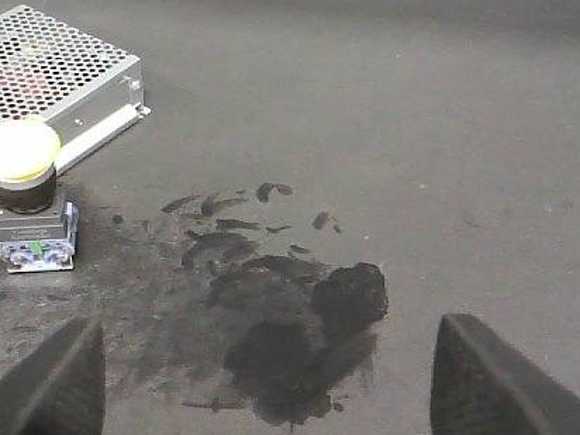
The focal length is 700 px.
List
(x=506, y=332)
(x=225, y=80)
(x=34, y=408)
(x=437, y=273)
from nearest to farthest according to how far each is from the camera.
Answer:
(x=34, y=408) → (x=506, y=332) → (x=437, y=273) → (x=225, y=80)

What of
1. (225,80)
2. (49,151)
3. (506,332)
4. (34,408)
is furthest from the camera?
(225,80)

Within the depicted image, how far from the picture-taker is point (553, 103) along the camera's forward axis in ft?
1.668

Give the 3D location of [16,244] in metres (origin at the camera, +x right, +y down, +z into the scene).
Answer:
(-0.137, 0.013, 0.346)

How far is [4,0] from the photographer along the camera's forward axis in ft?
1.821

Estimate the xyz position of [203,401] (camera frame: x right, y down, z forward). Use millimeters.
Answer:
(-39, 84, 319)

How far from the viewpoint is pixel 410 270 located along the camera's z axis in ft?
1.260

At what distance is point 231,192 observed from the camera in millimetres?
417

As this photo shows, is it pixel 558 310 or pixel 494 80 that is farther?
pixel 494 80

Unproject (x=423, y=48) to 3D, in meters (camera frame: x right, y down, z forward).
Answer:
(0.105, -0.134, 0.549)

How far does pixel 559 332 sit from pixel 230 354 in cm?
16.7

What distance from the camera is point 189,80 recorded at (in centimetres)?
49.5

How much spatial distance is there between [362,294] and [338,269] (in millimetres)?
20

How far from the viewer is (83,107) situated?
0.415m

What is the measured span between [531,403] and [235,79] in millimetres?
435

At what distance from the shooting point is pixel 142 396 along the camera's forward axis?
0.318 meters

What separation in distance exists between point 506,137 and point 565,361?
177 millimetres

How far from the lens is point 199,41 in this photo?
21.01 inches

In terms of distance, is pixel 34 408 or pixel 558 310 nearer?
pixel 34 408

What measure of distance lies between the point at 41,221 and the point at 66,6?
0.929 ft

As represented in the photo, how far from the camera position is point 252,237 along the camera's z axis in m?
0.392

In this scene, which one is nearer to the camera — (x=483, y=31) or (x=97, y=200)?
(x=97, y=200)

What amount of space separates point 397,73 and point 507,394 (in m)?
0.452
